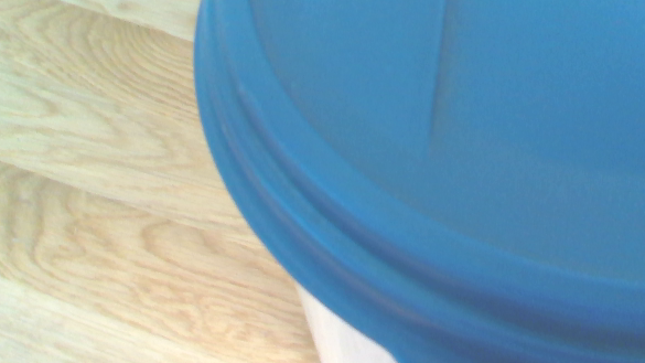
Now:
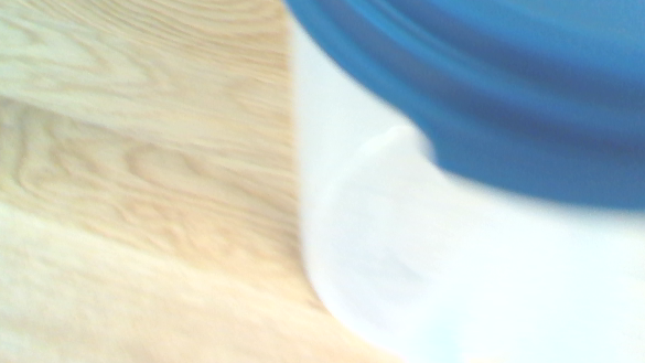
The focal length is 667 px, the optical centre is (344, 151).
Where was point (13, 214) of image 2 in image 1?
[27, 296]
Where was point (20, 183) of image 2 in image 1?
[35, 263]
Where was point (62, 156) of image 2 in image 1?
[78, 233]
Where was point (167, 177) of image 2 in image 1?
[183, 255]
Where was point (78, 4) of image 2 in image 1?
[98, 75]
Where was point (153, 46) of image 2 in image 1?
[172, 118]
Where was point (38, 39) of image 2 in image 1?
[56, 110]
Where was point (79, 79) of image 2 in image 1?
[97, 153]
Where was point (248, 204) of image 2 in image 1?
[266, 285]
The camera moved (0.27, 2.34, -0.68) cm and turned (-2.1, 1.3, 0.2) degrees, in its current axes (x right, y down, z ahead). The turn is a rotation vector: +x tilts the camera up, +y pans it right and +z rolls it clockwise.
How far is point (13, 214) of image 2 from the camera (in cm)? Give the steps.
Same point in image 1: (27, 296)
Lens distortion: small
Without the rotation = (27, 296) rotated by (2.1, -1.3, -0.2) degrees = (11, 273)
Disparity in y = 273 − 214 = 59 px
Pixels from centre = 273 − 151 = 122 px
Depth = (focal length × move down − pixels from centre × move ahead) ÷ disparity = (667 × 2.34 − 122 × (-0.68)) ÷ 59 = (1560.78 − (-82.96)) ÷ 59 = 1643.74 ÷ 59 = 27.9 cm
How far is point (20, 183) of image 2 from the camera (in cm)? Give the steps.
Same point in image 1: (35, 263)
Lens distortion: small
Without the rotation = (35, 263) rotated by (2.1, -1.3, -0.2) degrees = (19, 240)
Disparity in y = 240 − 183 = 57 px
Pixels from centre = 240 − 151 = 89 px
Depth = (focal length × move down − pixels from centre × move ahead) ÷ disparity = (667 × 2.34 − 89 × (-0.68)) ÷ 57 = (1560.78 − (-60.52)) ÷ 57 = 1621.3 ÷ 57 = 28.4 cm
